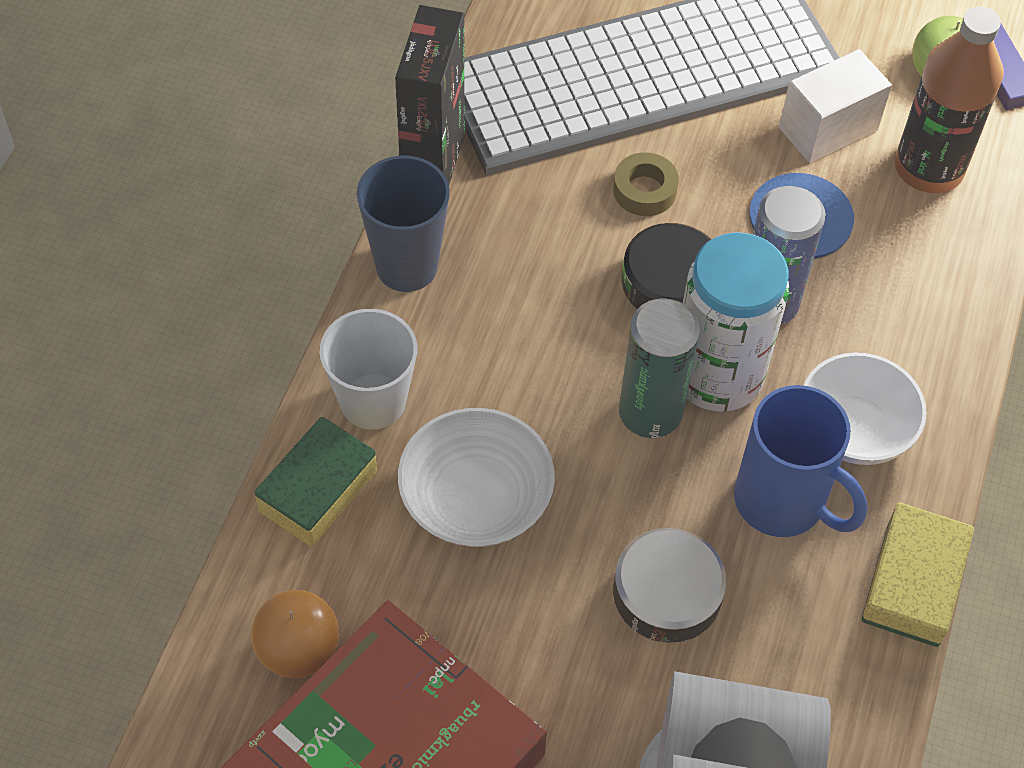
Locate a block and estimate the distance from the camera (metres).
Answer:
(834, 105), 1.550 metres

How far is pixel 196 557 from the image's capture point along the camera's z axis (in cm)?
238.3

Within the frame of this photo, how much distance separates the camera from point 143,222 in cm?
267.1

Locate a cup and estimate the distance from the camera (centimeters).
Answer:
(404, 204), 150.2 centimeters

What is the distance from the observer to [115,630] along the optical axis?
91.54 inches

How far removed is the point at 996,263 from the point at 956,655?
3.047 feet

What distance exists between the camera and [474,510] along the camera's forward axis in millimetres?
1404

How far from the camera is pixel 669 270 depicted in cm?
149.2

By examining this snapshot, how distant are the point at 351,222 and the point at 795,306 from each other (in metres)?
1.30

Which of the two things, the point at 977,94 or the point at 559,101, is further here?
the point at 559,101

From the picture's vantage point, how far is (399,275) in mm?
1491

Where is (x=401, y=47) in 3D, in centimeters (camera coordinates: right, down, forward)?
(-18.0, -54.8, 286.5)

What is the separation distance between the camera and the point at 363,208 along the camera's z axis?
143.1 cm

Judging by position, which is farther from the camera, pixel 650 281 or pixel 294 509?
pixel 650 281

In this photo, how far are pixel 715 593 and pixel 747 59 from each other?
1.825ft

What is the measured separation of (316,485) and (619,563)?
24.4 cm

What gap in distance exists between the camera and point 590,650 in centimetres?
134.8

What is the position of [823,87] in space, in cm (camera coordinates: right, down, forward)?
(27.6, -26.3, 156.1)

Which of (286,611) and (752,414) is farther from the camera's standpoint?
(752,414)
